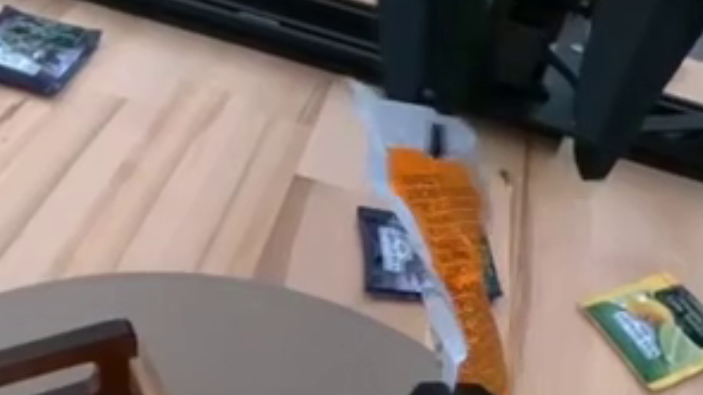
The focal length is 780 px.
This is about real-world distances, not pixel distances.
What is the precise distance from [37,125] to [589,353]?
331mm

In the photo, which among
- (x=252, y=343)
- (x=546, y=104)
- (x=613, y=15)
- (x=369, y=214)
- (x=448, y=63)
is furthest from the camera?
(x=546, y=104)

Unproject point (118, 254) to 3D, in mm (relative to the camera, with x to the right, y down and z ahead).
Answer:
(-116, 29, 390)

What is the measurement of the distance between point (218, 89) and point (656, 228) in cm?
29.4

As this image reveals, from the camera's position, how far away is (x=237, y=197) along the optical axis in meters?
0.437

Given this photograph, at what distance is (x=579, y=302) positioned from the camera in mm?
427

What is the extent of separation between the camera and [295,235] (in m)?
0.424

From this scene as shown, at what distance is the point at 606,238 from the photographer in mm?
475

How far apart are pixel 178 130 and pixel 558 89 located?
256 mm

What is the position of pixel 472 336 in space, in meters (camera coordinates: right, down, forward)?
(0.018, 0.021, 0.115)

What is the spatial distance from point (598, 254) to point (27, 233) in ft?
1.046

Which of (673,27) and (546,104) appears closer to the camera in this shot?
(673,27)

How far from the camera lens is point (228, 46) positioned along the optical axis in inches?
21.61

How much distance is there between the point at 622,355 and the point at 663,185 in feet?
0.565

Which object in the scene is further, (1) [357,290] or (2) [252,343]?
(1) [357,290]

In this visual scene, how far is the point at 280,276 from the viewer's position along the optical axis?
39.9 centimetres

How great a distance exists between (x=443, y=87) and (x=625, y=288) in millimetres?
339

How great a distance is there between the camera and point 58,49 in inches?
19.83

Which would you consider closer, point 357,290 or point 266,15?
point 357,290

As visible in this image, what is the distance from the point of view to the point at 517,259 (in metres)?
0.443

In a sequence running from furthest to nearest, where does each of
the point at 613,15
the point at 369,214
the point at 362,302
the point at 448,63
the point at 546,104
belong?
the point at 546,104 → the point at 369,214 → the point at 362,302 → the point at 448,63 → the point at 613,15

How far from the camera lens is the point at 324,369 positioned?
0.359 m

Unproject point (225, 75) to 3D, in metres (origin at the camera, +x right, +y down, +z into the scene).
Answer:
(-0.082, -0.078, 0.524)
